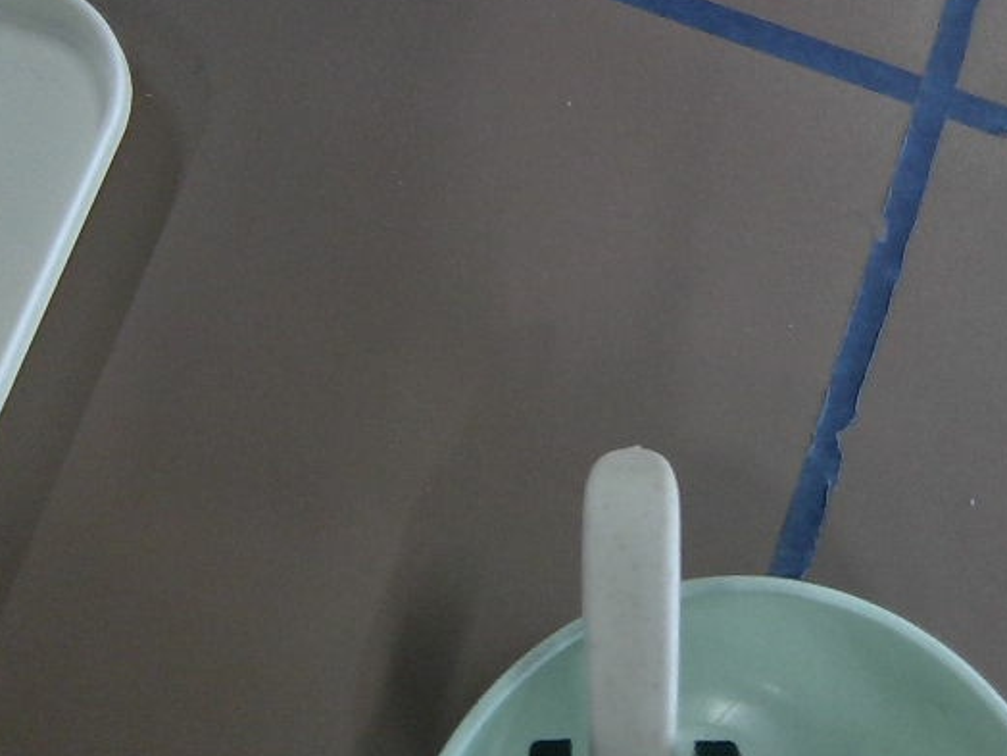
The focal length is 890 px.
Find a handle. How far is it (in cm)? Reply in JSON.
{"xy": [633, 601], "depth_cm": 15.0}
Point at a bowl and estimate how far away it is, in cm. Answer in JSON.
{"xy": [879, 666], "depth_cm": 20.0}
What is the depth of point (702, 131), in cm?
25.3
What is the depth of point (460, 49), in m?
0.255
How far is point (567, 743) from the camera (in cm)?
16.2
